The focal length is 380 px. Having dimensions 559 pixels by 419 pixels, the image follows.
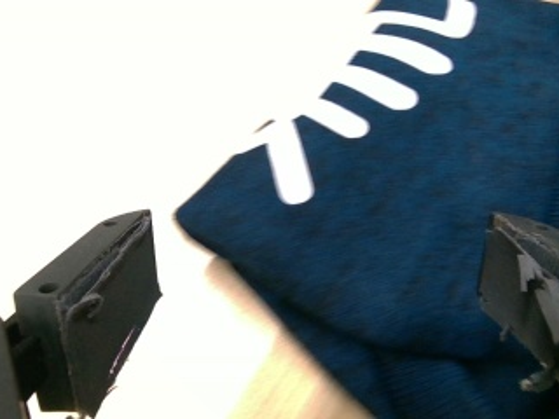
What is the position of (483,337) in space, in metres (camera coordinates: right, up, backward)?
(0.069, -0.043, -0.126)

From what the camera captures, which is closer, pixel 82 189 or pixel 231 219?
pixel 231 219

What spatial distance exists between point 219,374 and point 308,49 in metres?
0.190

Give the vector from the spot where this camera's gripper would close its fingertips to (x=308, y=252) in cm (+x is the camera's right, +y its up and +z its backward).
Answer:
(0.0, -0.9, -2.9)

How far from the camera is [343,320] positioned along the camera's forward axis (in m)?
0.132

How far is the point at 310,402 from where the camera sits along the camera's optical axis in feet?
0.437

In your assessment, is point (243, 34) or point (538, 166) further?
point (243, 34)

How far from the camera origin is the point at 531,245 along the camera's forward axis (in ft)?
0.252

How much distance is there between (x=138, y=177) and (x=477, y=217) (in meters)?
0.156

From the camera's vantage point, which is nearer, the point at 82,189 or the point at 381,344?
the point at 381,344

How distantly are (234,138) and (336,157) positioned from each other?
0.220 feet

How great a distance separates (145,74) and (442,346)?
0.217m

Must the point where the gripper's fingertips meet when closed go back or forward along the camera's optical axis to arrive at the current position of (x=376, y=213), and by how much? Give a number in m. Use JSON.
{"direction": "forward", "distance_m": 0.034}

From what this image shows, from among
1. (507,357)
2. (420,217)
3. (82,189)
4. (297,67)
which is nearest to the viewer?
(507,357)

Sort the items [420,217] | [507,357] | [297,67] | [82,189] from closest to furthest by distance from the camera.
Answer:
[507,357]
[420,217]
[82,189]
[297,67]

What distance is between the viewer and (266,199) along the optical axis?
153mm

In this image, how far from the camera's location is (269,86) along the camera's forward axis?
220 millimetres

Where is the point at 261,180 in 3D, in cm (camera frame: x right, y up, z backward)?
(-0.8, 1.2, -15.7)

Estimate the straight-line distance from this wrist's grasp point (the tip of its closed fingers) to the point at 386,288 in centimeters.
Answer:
4.0

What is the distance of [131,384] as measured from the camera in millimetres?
141

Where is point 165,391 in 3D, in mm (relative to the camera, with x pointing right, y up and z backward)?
(-42, -67, -139)

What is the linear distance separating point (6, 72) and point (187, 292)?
0.207m

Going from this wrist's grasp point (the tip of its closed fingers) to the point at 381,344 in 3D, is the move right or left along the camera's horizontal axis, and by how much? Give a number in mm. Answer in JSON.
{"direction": "right", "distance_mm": 24}

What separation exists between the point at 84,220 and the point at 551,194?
20.7 cm

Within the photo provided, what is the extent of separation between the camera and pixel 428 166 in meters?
0.157

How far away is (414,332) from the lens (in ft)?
0.416

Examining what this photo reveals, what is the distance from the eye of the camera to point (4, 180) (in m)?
0.198
